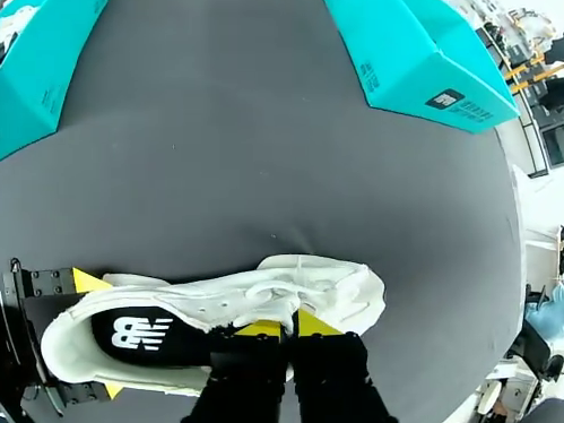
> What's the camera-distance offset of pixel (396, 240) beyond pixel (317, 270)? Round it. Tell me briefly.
How much farther pixel (396, 240) is than pixel (317, 270) from the camera: 4 in.
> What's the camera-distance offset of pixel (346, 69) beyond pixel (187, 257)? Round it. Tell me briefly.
How much farther pixel (346, 69) is than pixel (187, 257) from the camera: 4 in.
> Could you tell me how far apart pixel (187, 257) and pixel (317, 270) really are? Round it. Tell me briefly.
Straight-line distance, pixel (187, 257) to pixel (317, 270): 5 in.
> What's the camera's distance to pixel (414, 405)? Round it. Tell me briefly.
In this image, the depth of pixel (414, 405) is roughly 10 in.
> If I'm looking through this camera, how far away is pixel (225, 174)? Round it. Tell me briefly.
The distance between the lens and pixel (225, 174) is 9 in.
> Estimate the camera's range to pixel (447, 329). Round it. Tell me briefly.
Pixel (447, 329) appears at a camera distance of 12 in.
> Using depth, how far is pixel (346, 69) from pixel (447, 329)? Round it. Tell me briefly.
From pixel (346, 69) to pixel (447, 329) it is 18 in.
